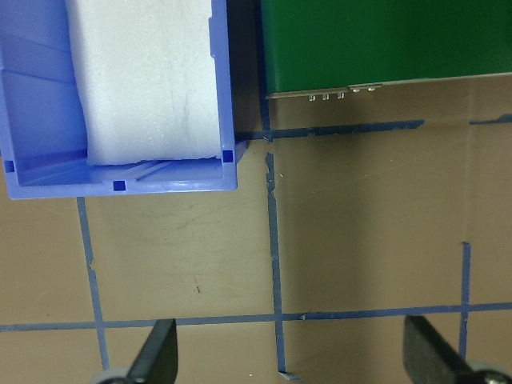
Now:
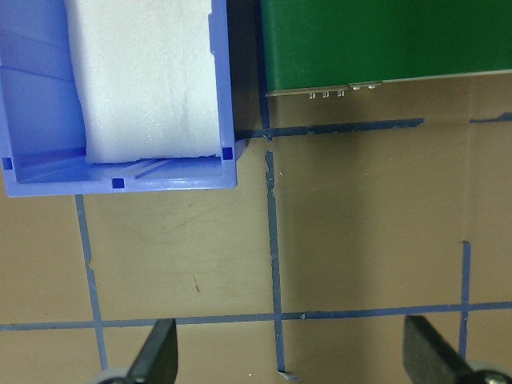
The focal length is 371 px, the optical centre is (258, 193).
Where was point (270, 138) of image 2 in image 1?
[270, 140]
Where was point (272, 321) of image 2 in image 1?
[272, 322]
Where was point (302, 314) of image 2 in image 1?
[303, 314]
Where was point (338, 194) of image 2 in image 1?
[339, 195]
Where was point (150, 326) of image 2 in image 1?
[151, 327]
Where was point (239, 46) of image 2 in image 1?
[239, 48]
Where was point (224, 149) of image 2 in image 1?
[224, 151]
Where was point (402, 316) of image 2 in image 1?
[403, 316]
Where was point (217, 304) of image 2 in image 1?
[217, 305]
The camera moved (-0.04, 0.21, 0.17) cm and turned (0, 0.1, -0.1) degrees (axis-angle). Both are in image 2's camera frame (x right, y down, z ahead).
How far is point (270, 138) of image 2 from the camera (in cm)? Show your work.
In image 1: (270, 140)
Lens distortion: small
Corrected for the turn = (270, 140) rotated by (0, -0.1, 0.1) degrees = (269, 140)
Disparity in y = 140 - 138 = 2 px, too small to triangulate
Depth by eye: about 44.3 cm
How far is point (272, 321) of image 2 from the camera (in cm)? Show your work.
In image 1: (272, 322)
Lens distortion: small
Corrected for the turn = (272, 322) rotated by (0, -0.1, 0.1) degrees = (271, 322)
Disparity in x = 271 - 272 = -1 px, too small to triangulate
Depth by eye: about 49.0 cm
